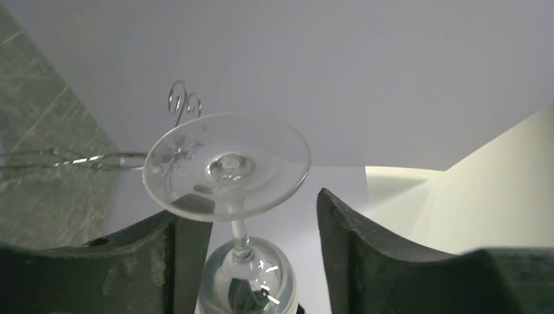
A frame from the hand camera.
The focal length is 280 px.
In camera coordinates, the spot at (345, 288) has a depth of 0.09 metres.
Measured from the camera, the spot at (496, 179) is 1.13 metres away.
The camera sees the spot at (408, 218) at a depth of 1.05 metres.
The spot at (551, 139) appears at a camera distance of 1.21 metres.
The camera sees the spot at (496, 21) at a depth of 0.53 metres.
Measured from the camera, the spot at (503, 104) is 0.76 metres away.
